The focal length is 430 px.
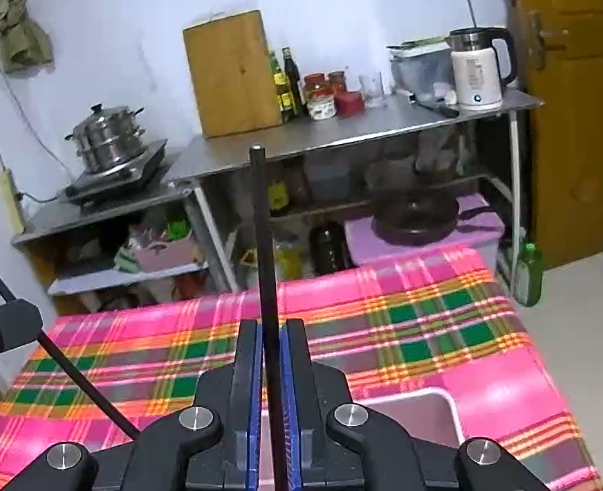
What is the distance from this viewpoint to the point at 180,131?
1.626 metres

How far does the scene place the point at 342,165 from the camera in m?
1.572

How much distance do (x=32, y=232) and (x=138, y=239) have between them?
40.3 centimetres

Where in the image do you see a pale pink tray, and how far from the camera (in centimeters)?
(418, 420), 27.4 centimeters

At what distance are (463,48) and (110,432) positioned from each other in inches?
49.11

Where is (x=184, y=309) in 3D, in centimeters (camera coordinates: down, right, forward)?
(10.4, -18.8, 66.9)

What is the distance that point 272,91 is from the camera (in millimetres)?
1475

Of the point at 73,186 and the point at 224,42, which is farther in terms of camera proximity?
the point at 224,42

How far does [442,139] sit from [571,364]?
3.014 ft

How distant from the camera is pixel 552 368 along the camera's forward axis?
1.140 meters

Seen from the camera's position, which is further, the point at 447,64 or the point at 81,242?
the point at 81,242

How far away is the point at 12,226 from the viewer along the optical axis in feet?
4.234

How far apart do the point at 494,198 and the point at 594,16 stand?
2.591 ft

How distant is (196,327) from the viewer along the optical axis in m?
0.620

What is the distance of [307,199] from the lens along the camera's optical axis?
1628 mm

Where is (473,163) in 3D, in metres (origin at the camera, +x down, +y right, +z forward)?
(-0.313, 0.681, 1.561)

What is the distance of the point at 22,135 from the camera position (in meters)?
1.380

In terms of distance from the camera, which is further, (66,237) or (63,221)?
(66,237)
